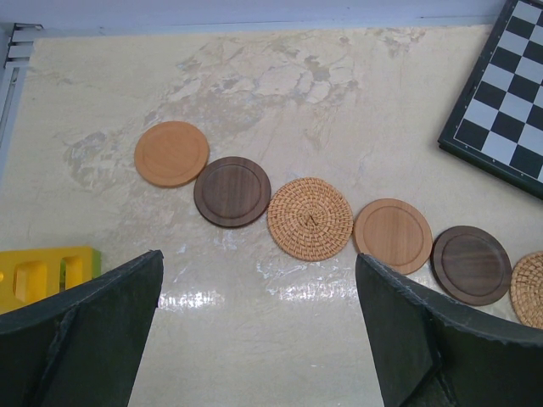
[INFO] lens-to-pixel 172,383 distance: 32 centimetres
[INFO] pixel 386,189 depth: 40 centimetres
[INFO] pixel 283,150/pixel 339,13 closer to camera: pixel 283,150
